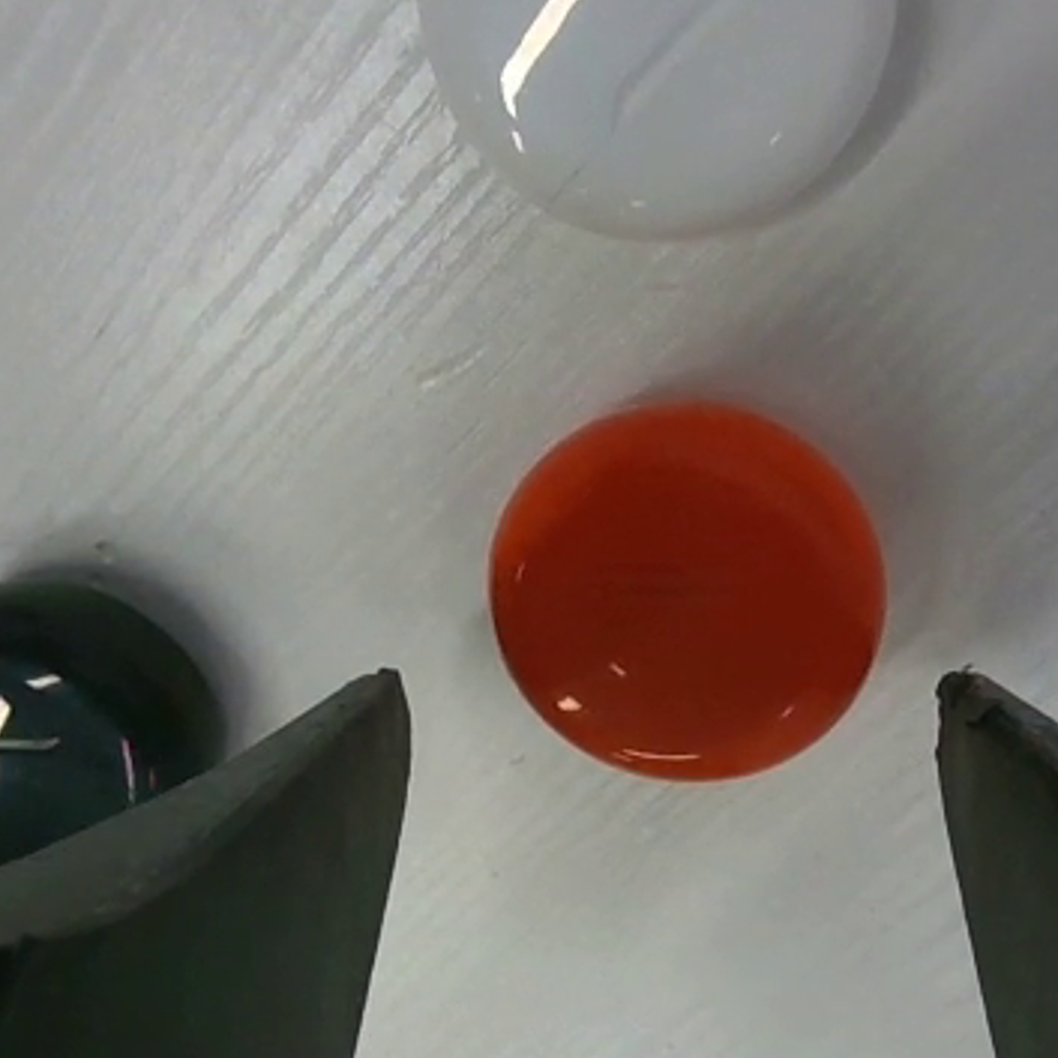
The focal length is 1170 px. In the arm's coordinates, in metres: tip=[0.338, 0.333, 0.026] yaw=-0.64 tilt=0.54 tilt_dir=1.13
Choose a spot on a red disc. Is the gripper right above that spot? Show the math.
Red disc: at (690, 576)
Going straight down, the gripper lands at: (672, 696)
Gap right in the image ≈ 0.003 m
Gap up in the image ≈ 0.020 m
Image right, in the arm's axes = (cos(yaw), sin(yaw)) = (cos(-0.64), sin(-0.64)) = (0.802, -0.597)
Image up, in the arm's axes = (-sin(yaw), cos(yaw)) = (0.597, 0.802)
Move = gap right × image right + gap up × image up = 0.003 × (0.802, -0.597) + 0.020 × (0.597, 0.802) = (0.014, 0.014) m
Target = tip + move = (0.338, 0.333) + (0.014, 0.014) = (0.352, 0.347) m
Length of the move = √(0.014² + 0.014²) = 0.01980 m
Lined up (within 0.02 m)? 0.01980 < 0.02, so yes
